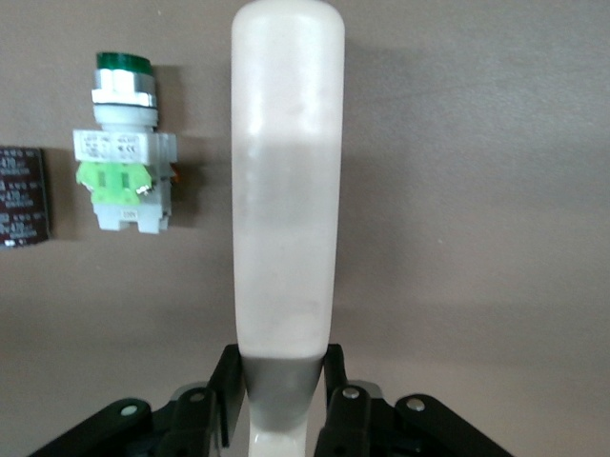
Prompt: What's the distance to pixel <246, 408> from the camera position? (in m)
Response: 0.221 metres

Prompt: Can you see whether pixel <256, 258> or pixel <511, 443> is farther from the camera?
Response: pixel <511, 443>

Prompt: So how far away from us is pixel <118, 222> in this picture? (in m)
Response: 0.176 metres

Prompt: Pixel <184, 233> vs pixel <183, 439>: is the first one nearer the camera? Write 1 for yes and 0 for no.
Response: 0

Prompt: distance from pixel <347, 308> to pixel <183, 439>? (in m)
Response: 0.122 metres

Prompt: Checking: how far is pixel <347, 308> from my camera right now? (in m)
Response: 0.199 metres

